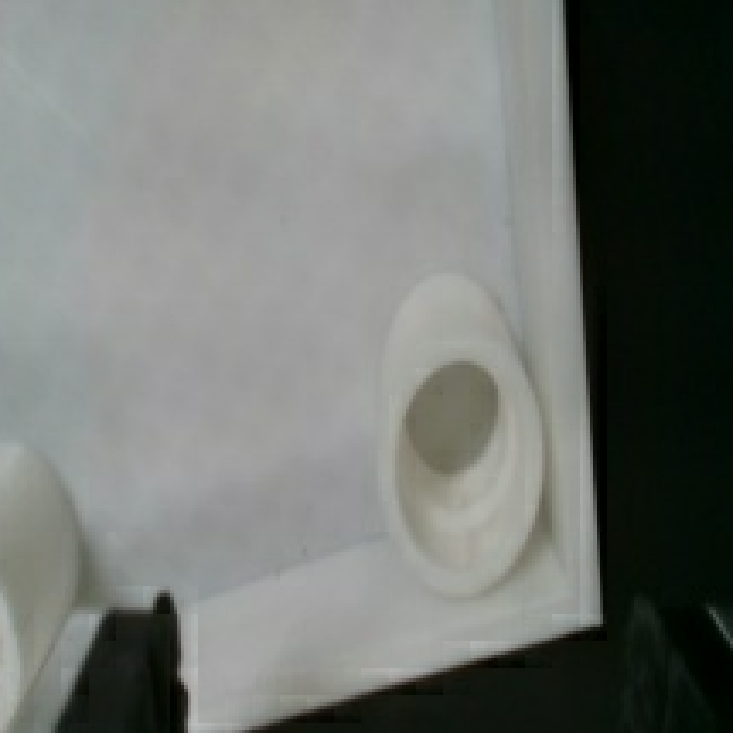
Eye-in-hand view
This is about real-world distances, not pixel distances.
- the spot at (421, 427) ↔ the spot at (250, 165) distance: 53 millimeters
- the spot at (131, 49) to the spot at (530, 479) dist: 101 millimeters
- the spot at (700, 550) camera depth: 141 millimeters
- depth at the spot at (250, 165): 124 millimeters
